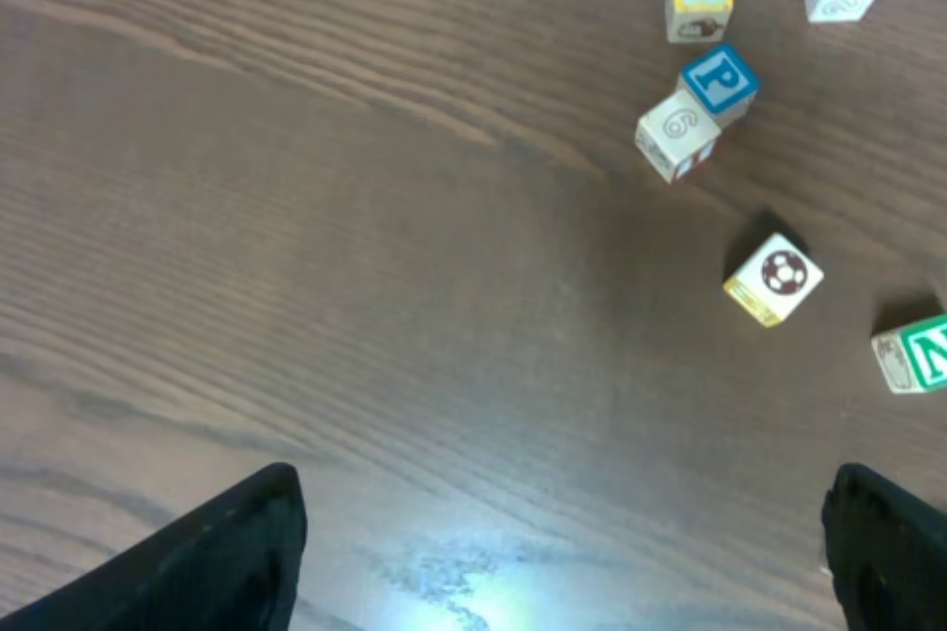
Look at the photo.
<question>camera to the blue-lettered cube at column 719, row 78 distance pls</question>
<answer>32.1 centimeters.</answer>
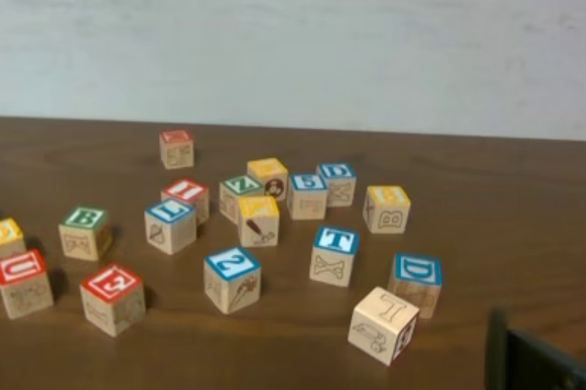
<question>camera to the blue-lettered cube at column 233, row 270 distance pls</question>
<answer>33.1 centimeters.</answer>
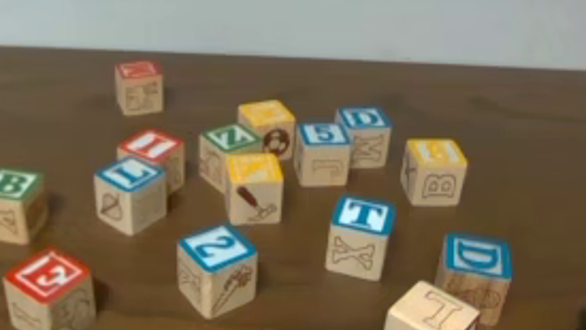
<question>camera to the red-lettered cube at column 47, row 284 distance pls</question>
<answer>31.4 centimeters.</answer>
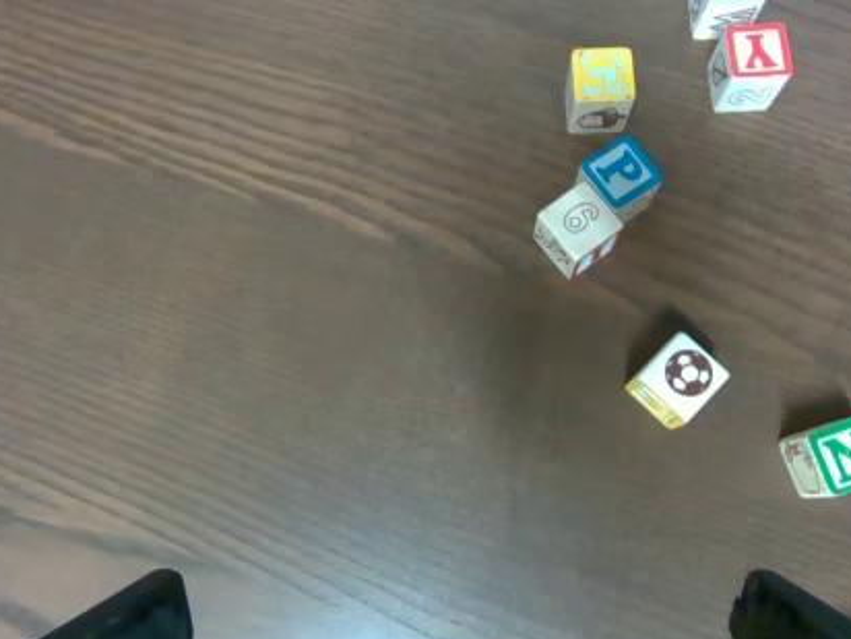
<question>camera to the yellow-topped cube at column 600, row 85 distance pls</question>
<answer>33.4 centimeters.</answer>
